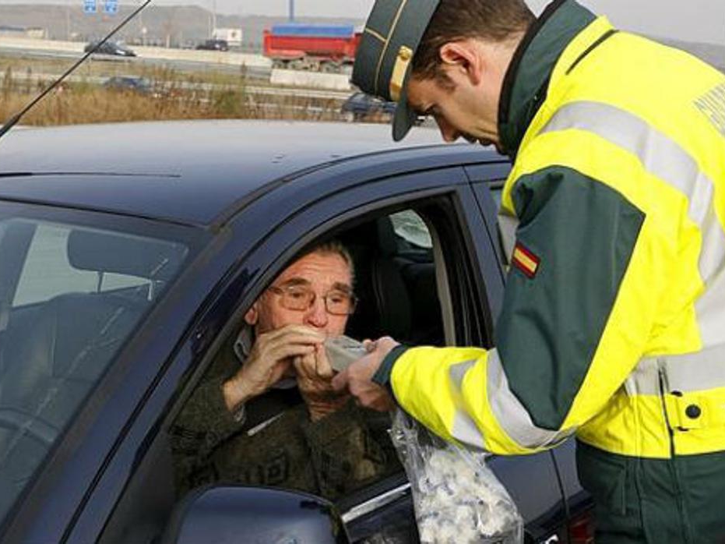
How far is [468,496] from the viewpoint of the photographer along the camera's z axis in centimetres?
192

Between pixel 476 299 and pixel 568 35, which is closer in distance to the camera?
pixel 568 35

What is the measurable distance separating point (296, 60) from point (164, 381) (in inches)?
1976

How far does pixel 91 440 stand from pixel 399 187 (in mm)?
915

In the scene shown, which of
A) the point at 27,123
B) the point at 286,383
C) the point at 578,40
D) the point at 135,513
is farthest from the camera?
the point at 27,123

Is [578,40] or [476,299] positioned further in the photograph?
[476,299]

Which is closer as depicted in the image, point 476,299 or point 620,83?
point 620,83

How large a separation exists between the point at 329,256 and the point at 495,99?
26.0 inches

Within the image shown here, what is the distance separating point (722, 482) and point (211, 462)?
0.86m

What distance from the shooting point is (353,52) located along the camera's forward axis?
218 cm

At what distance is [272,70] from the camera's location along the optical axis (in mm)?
46014

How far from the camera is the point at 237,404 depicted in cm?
218

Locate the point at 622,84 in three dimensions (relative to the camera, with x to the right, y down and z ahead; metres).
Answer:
(0.39, -0.28, 1.72)

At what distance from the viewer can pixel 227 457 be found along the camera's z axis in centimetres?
206

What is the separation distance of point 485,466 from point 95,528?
0.81 m

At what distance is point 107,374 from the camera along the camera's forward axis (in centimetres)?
160

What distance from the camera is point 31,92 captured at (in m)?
17.5

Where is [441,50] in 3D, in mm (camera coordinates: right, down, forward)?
(128, -360, 1836)

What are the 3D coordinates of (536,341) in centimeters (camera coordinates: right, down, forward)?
(25, 10, 162)

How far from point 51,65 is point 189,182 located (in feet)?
92.9

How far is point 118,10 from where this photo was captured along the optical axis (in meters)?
4.80

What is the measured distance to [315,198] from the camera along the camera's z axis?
1964 millimetres

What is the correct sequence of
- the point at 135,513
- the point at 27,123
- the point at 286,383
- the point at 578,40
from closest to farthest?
1. the point at 135,513
2. the point at 578,40
3. the point at 286,383
4. the point at 27,123
